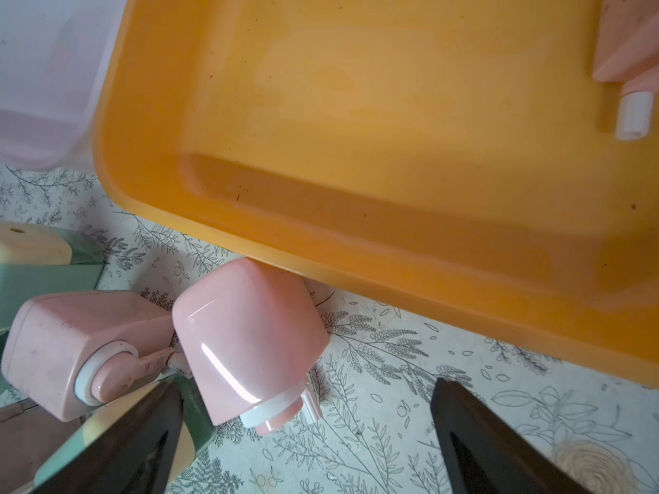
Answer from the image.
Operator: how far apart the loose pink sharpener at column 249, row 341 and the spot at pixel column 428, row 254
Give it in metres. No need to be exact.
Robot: Approximately 0.12 m.
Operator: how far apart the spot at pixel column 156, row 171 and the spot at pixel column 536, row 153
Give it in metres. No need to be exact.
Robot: Approximately 0.26 m.
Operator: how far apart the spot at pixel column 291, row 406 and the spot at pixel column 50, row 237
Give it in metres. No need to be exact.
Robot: Approximately 0.23 m.
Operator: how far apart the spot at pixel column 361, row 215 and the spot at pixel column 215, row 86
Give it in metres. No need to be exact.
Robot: Approximately 0.17 m.
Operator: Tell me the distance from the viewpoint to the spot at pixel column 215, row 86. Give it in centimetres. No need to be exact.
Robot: Approximately 23 cm.
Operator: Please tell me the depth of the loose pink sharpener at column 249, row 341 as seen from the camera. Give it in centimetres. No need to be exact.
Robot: Approximately 13 cm.
